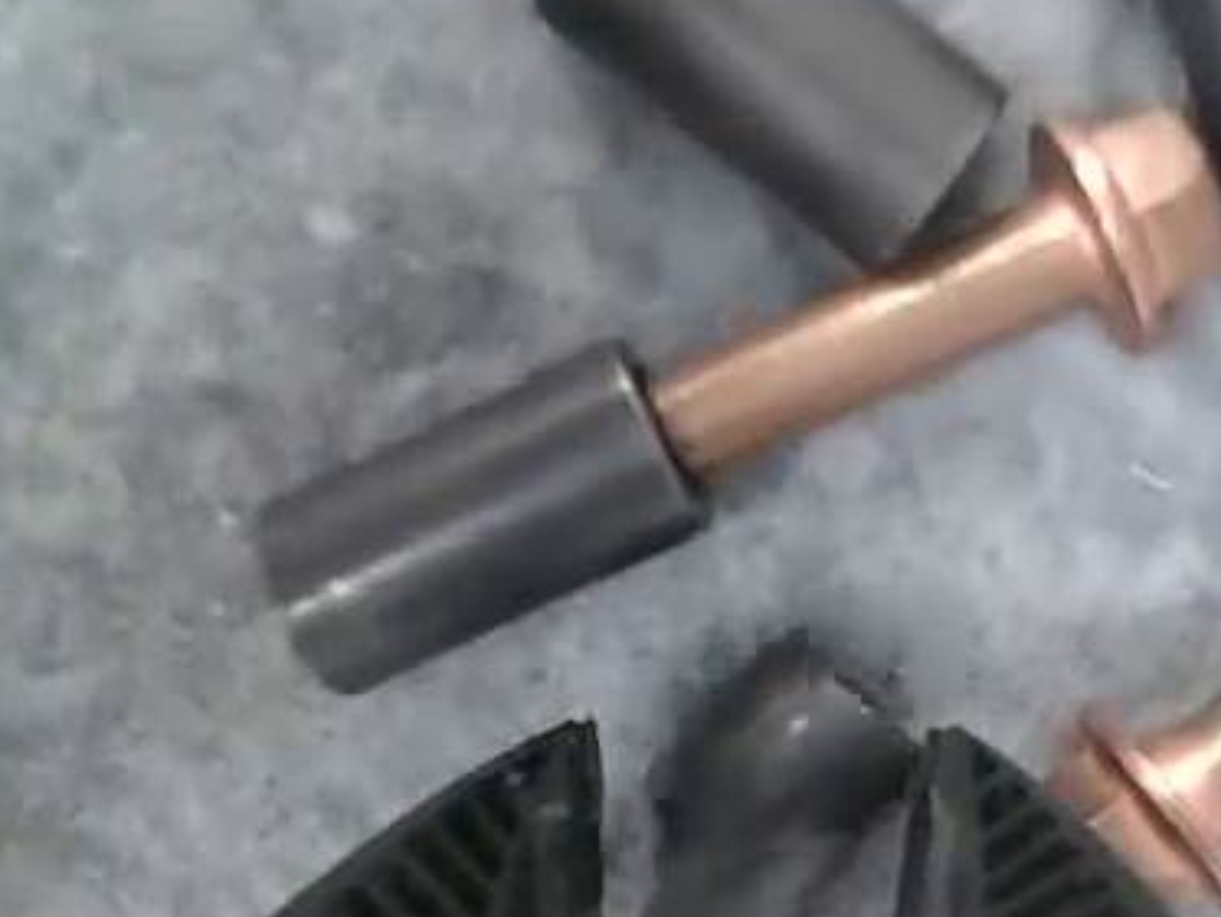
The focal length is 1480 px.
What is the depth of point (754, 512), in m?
0.14
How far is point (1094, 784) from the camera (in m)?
0.14
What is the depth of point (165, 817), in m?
0.14
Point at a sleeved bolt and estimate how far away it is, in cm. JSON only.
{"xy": [639, 456], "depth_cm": 12.5}
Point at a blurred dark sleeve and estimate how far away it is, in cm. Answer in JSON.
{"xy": [767, 820], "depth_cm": 13.5}
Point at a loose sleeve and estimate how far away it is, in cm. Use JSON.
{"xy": [774, 47], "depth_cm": 11.6}
